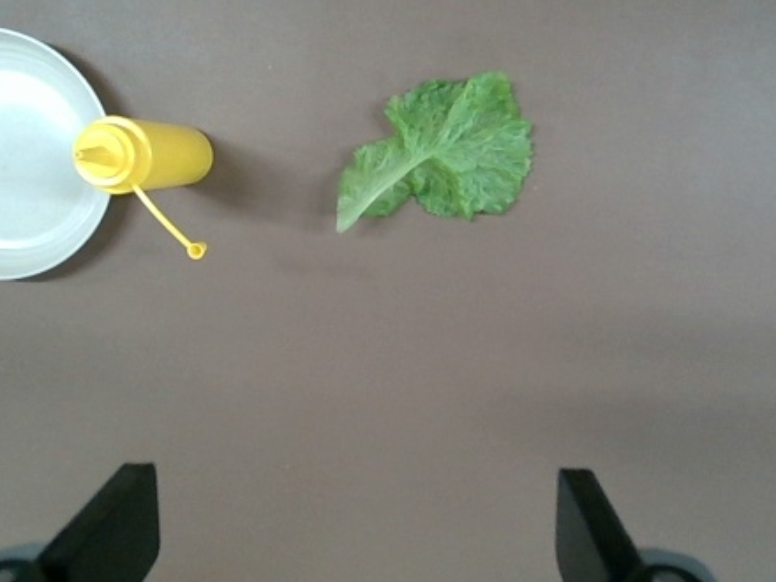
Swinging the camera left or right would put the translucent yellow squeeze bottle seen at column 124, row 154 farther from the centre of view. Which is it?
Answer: right
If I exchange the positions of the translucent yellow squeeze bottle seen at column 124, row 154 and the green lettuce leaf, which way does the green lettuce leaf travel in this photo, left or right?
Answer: left
